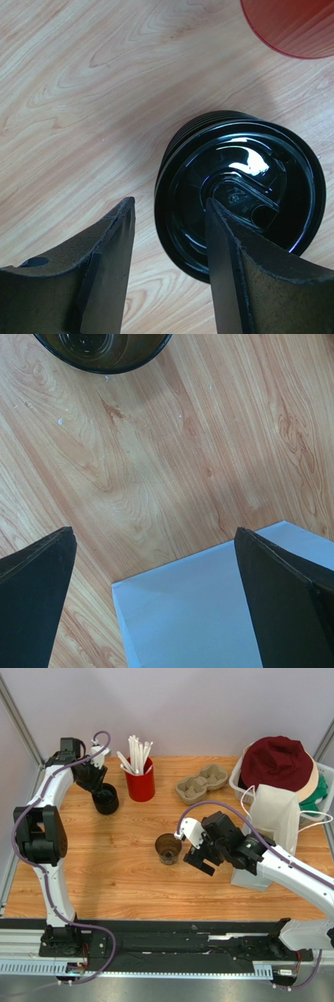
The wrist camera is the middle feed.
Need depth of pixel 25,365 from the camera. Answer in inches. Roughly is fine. about 9 inches
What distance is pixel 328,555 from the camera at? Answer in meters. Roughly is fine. about 0.27 meters
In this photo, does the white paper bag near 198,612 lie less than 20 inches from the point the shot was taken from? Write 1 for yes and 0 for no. 1
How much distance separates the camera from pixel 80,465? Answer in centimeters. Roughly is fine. about 26 centimeters
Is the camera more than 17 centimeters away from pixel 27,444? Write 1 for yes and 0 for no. 1
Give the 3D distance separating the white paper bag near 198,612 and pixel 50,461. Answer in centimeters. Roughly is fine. about 17 centimeters
